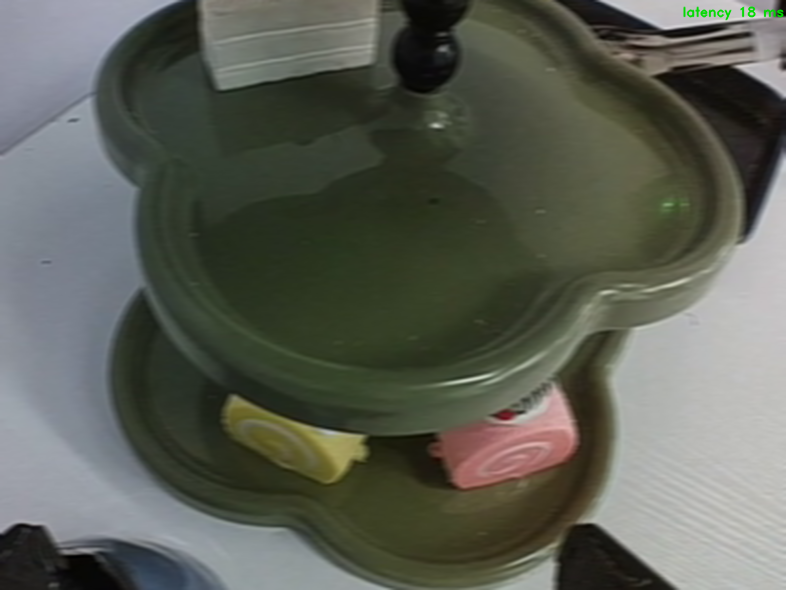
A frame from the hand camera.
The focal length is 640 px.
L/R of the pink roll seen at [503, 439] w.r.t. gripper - right
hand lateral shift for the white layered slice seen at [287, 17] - 9 mm left
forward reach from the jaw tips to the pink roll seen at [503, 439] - 117 mm
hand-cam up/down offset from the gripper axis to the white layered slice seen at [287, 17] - 66 mm up
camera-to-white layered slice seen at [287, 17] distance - 234 mm
